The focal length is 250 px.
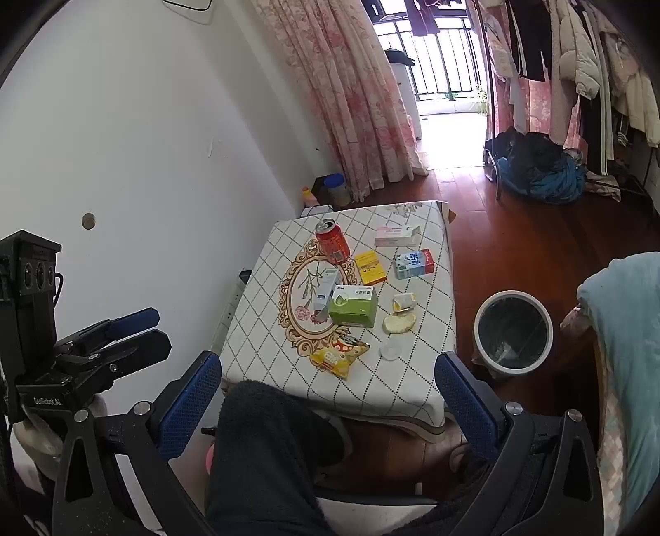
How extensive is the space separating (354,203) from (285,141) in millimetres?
590

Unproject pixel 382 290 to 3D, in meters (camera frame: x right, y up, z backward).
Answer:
(0.122, -0.025, -0.568)

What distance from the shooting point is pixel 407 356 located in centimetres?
45.6

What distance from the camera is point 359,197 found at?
1.522m

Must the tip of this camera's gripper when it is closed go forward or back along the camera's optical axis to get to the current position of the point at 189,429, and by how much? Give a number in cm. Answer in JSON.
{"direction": "back", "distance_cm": 5.9}

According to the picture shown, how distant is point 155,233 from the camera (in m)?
0.648

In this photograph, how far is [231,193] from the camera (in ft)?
3.191

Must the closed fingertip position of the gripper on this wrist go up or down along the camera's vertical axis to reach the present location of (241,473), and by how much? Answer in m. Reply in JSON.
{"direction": "down", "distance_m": 0.279}

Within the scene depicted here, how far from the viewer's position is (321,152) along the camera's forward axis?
1.608 m

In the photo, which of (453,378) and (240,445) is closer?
(453,378)

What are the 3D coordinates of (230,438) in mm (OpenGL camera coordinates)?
(-169, -274, -354)

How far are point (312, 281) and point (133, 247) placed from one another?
1.778ft

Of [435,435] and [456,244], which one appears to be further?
[456,244]

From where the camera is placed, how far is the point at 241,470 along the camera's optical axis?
31.1 cm

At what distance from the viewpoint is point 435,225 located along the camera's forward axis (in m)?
0.629

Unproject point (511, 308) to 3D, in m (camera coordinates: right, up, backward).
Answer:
(0.552, -0.086, -0.620)

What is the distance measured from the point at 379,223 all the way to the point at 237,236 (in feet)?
1.995

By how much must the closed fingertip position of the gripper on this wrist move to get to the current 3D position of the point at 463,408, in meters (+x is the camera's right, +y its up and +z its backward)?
(0.050, -0.012, 0.052)

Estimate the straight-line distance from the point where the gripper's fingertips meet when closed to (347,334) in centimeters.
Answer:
41.3

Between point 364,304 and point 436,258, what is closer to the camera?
point 364,304

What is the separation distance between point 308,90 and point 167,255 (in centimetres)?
108.4

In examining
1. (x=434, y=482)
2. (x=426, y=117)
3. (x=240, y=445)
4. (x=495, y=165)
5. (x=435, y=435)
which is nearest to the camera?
(x=240, y=445)

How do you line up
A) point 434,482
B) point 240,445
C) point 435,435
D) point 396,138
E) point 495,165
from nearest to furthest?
point 240,445
point 435,435
point 434,482
point 495,165
point 396,138

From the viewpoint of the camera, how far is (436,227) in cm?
62.5

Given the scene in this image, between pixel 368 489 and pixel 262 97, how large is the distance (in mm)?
1880

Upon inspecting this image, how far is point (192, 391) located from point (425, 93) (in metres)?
3.227

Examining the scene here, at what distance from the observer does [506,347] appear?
0.692m
